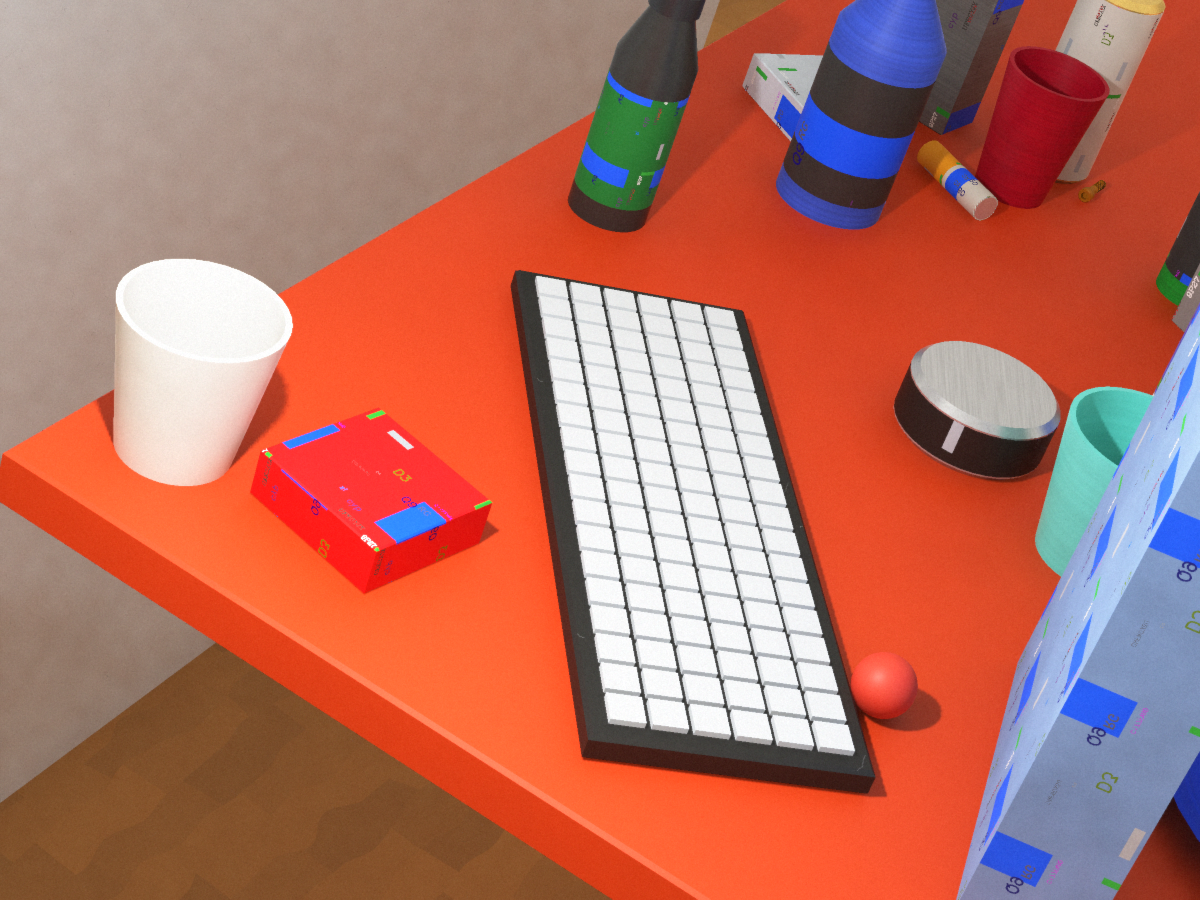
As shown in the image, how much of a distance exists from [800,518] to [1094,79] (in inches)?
19.54

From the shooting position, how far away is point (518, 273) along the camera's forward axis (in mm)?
1294

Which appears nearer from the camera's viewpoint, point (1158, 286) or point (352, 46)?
point (1158, 286)

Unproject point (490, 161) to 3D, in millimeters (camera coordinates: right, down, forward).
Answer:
(-105, -277, 2331)

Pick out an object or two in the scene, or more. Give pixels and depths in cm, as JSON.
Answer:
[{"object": "cup", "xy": [183, 393], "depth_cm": 105.2}, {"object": "bottle", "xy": [637, 117], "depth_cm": 134.3}]

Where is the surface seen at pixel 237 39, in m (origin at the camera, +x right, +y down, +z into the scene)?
(-0.267, -0.302, 1.788)

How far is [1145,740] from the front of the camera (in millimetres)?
941

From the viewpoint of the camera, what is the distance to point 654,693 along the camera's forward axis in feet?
3.426

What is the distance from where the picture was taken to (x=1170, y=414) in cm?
99.3

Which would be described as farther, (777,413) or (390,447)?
(777,413)

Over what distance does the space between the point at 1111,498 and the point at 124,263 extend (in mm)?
956

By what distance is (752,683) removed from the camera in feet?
3.506

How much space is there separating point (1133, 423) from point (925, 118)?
419 mm

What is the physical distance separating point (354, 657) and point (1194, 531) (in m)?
0.358

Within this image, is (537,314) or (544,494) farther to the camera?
(537,314)

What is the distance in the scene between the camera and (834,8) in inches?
67.99

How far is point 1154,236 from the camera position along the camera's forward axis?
1.579 meters

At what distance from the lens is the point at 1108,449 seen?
49.52 inches
